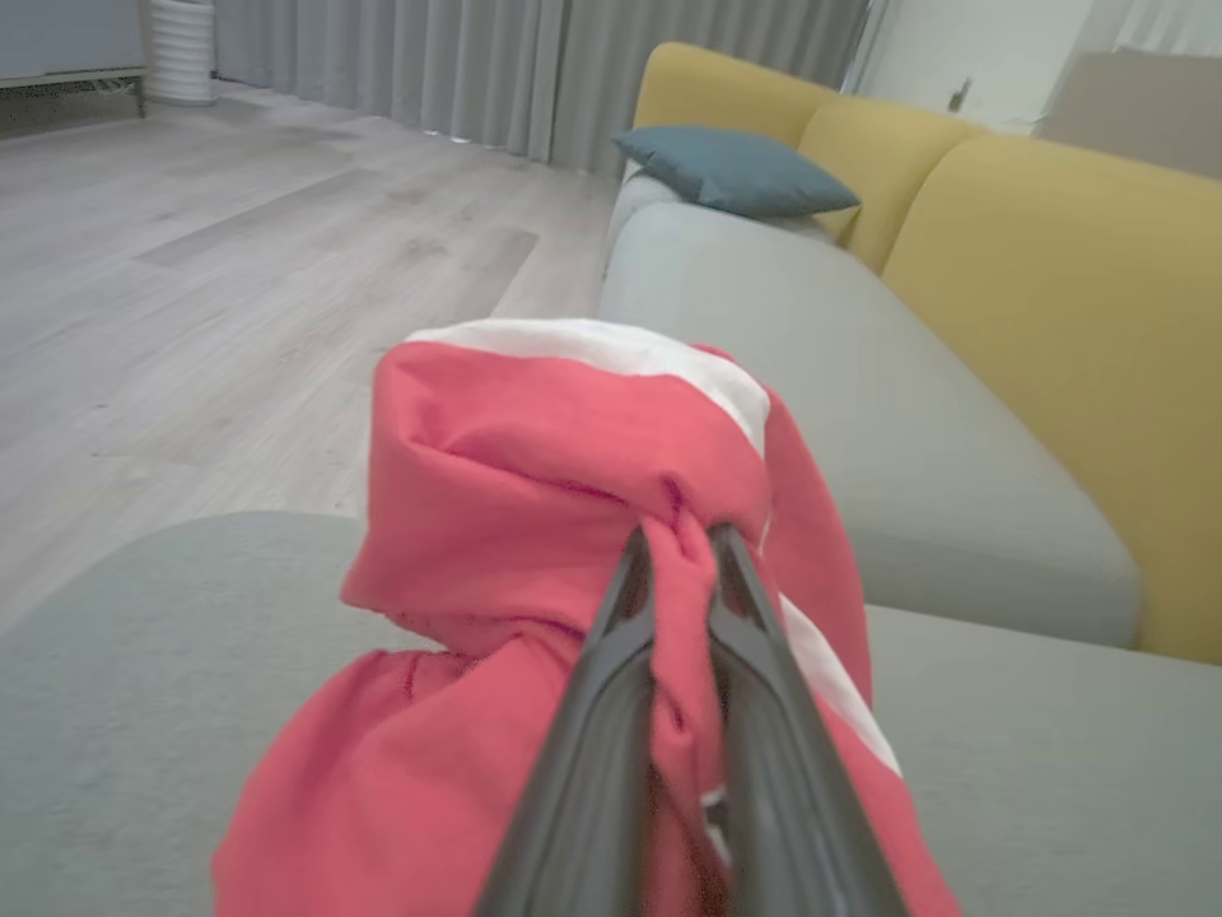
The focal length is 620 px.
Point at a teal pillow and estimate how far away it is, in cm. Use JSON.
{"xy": [728, 170], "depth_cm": 143.6}
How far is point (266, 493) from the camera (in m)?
0.835
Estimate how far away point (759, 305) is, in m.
0.831
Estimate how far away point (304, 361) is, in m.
1.111
